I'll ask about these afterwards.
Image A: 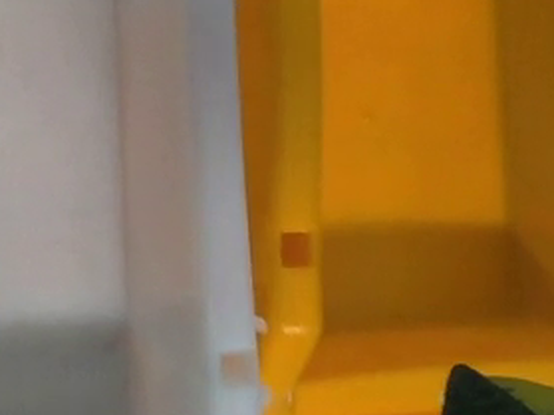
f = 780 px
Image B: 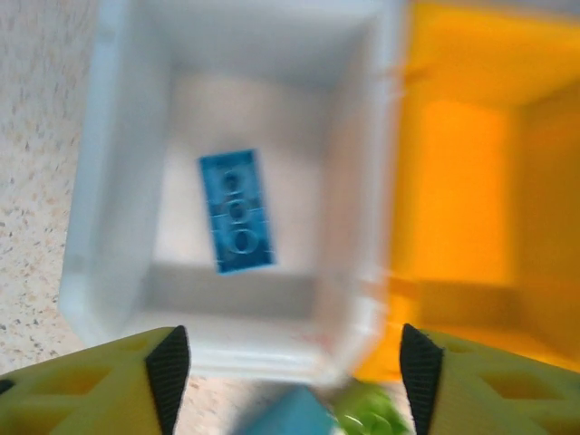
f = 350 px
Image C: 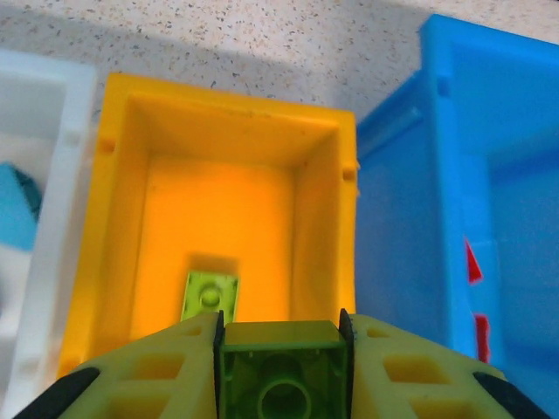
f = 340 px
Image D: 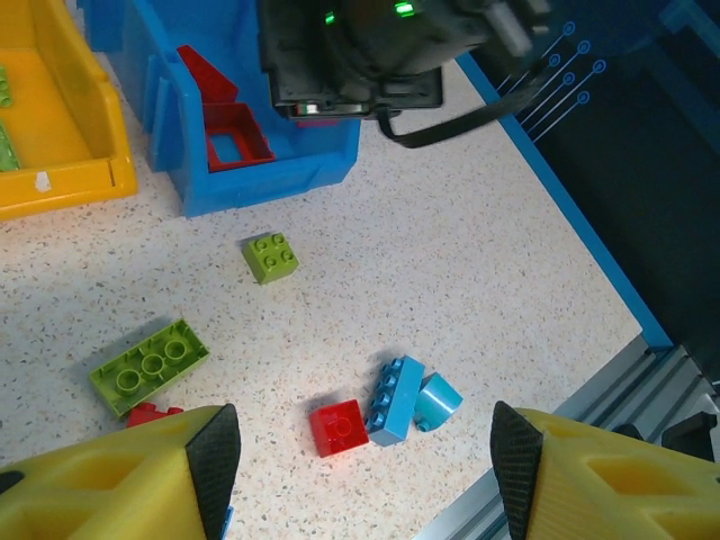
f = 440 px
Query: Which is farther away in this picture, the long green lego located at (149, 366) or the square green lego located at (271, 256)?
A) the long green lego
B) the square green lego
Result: B)
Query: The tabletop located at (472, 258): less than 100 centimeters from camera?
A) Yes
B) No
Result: A)
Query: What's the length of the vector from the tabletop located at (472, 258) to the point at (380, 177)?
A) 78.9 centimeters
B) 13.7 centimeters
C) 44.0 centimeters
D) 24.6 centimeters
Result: B)
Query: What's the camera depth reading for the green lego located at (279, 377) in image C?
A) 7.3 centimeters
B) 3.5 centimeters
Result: A)
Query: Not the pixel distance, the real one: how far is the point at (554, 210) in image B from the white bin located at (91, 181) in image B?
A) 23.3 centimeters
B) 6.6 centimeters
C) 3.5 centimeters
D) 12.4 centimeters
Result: A)
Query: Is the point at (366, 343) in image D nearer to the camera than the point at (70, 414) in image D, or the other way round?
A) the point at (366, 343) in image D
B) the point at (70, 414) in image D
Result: B)
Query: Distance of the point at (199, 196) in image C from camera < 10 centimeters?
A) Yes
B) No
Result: B)
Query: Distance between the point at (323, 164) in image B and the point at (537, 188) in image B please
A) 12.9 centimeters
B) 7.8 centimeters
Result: A)
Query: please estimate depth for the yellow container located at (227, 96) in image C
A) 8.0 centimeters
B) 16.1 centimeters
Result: B)
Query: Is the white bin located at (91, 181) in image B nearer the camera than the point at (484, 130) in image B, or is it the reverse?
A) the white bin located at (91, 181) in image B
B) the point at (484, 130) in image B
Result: A)
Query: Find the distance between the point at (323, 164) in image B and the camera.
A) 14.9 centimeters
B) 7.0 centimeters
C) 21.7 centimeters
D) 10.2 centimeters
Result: C)
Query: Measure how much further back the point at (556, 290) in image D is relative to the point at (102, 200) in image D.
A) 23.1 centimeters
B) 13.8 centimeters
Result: A)
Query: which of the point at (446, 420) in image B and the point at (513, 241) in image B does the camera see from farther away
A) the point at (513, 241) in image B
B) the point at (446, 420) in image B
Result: A)
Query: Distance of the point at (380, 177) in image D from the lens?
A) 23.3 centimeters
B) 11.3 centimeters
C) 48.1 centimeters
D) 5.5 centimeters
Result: C)
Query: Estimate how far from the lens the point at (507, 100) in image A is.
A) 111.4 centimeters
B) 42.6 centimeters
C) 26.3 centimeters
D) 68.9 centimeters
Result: C)
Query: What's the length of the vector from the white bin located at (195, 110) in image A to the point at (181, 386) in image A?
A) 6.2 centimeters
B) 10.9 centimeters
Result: A)
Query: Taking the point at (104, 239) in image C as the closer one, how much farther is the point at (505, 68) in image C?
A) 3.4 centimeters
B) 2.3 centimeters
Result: A)
